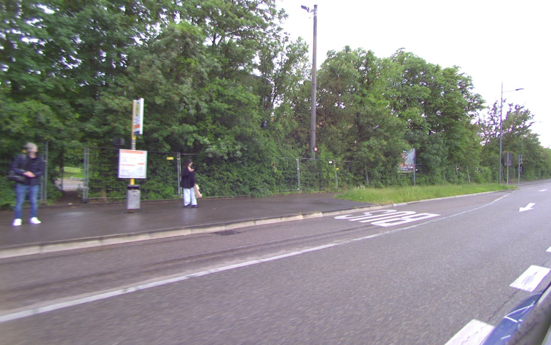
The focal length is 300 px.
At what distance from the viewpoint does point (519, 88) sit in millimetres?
29169

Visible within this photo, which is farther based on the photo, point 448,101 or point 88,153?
point 448,101

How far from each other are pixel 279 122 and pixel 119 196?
9276 millimetres

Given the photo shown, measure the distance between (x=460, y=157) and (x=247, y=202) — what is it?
32.4m

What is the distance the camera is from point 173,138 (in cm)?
1228

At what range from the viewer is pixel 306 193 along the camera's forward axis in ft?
54.5

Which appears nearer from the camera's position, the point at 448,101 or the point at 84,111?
the point at 84,111

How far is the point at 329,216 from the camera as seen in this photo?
35.4 ft

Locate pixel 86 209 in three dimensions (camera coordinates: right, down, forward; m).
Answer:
(-6.04, 1.13, 9.52)

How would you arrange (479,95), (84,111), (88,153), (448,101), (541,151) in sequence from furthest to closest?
(541,151) > (479,95) > (448,101) > (84,111) > (88,153)

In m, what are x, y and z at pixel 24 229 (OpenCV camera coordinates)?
(-5.79, 1.26, 6.89)

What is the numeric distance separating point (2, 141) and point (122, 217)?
4.34 meters

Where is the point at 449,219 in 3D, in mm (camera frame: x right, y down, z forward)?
(5761, 1497, 9960)

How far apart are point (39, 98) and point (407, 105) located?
29488 mm

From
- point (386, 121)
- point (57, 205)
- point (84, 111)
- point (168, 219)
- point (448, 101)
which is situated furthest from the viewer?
point (448, 101)

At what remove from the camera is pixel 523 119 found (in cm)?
4205

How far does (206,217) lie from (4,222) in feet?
15.7

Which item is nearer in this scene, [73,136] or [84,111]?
[73,136]

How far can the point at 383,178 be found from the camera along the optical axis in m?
23.1

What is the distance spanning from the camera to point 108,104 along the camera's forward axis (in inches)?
375

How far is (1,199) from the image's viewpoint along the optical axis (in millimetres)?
8869

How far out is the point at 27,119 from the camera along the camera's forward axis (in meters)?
8.79

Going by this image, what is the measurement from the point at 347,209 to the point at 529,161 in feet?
174
